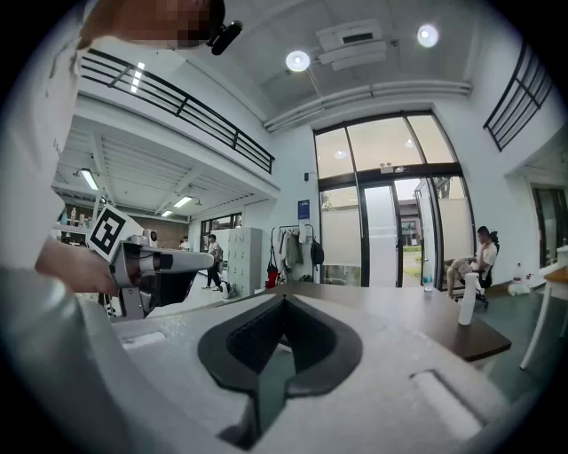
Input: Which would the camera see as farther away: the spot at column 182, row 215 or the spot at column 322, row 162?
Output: the spot at column 182, row 215
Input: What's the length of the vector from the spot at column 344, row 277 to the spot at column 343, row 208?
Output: roughly 1.50 meters
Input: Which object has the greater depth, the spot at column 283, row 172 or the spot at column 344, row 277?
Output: the spot at column 283, row 172
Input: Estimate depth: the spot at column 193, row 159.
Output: roughly 1.58 meters
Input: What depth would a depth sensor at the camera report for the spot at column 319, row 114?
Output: roughly 2.94 meters
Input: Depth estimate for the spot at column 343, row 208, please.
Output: roughly 2.81 meters
